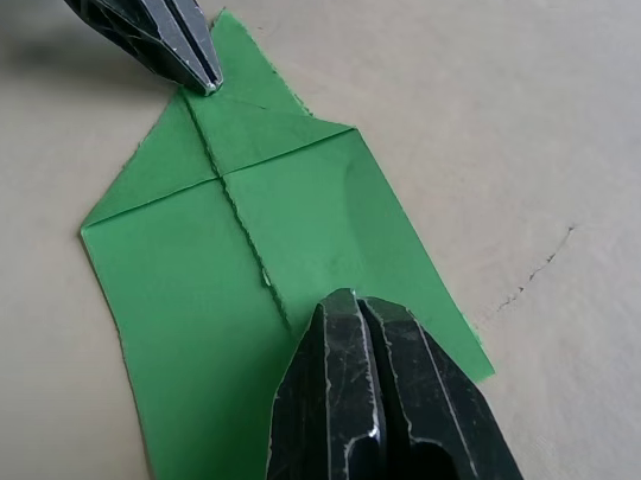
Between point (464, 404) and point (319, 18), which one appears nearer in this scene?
point (464, 404)

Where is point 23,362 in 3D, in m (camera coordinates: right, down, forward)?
(-0.065, 0.027, 0.101)

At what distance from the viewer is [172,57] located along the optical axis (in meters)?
0.14

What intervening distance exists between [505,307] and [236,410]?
2.48 inches

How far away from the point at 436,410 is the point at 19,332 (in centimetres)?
9.4

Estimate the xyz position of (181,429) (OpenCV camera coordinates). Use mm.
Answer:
(-28, 38, 93)

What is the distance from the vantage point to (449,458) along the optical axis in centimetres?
5.5

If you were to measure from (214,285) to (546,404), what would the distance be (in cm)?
7.7

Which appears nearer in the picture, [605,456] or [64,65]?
[605,456]

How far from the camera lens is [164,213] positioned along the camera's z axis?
0.12 meters

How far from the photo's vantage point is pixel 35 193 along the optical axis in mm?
126

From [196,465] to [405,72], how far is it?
120 millimetres

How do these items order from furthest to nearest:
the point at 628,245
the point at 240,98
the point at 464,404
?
the point at 240,98 → the point at 628,245 → the point at 464,404

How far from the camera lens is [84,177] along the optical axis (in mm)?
128

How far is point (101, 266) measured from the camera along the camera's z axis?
0.11 metres

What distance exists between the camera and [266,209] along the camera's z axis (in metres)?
0.12

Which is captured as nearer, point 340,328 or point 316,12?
point 340,328

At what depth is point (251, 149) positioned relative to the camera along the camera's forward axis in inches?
5.07

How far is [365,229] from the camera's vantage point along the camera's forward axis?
0.379 ft

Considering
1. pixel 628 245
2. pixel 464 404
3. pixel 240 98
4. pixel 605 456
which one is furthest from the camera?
pixel 240 98

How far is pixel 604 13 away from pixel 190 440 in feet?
0.57

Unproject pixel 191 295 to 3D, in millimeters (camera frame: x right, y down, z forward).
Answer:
(-30, 13, 108)
